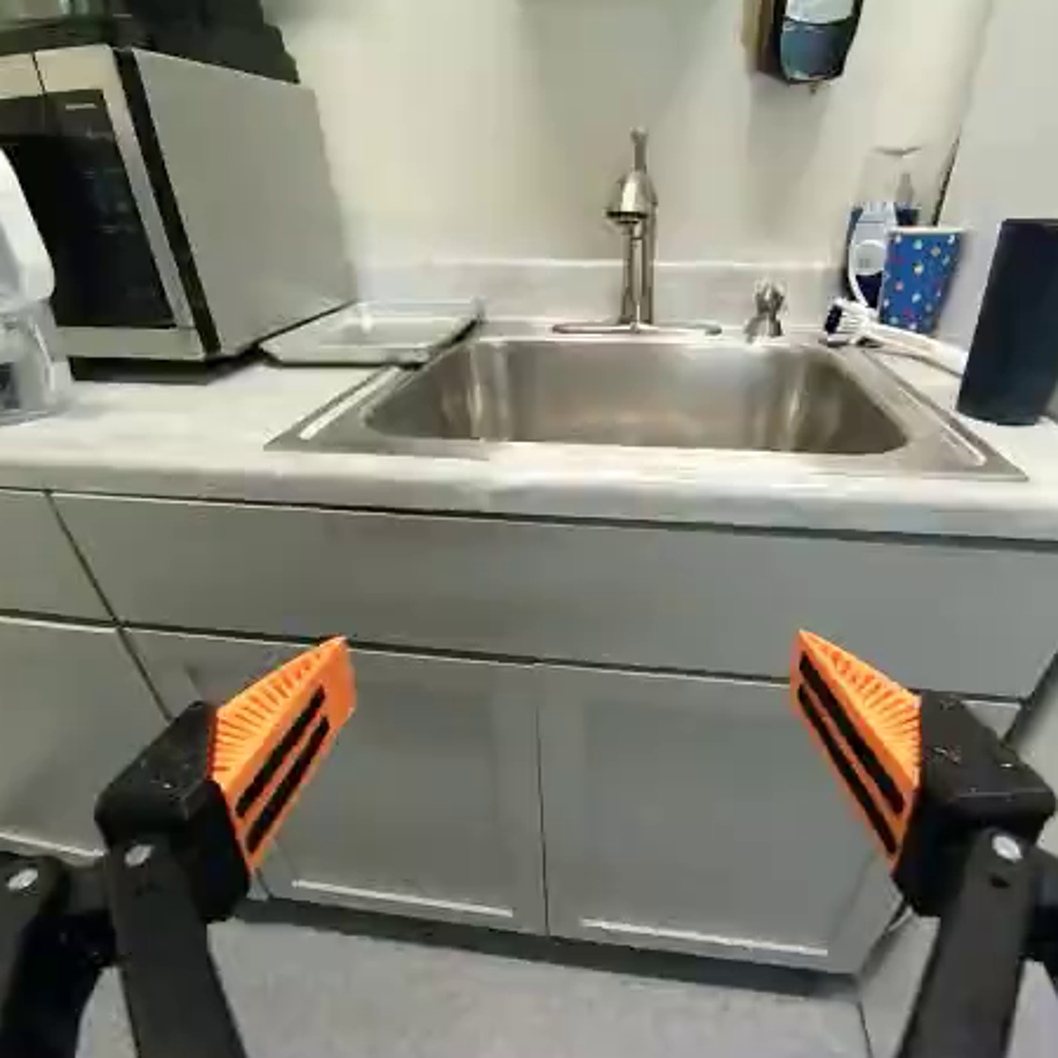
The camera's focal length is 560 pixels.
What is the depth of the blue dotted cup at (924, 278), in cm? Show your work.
Actual size ≈ 7.8 cm
Edges: (886, 273), (949, 282)
Size in the image = √((949 - 886)² + (282 - 273)²) = 64 px
Depth = focal length × actual size / size in the image = 560 × 7.8 / 64 = 68.2 cm
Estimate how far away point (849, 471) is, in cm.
43.9
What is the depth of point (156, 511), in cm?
50.5
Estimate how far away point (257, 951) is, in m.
0.846
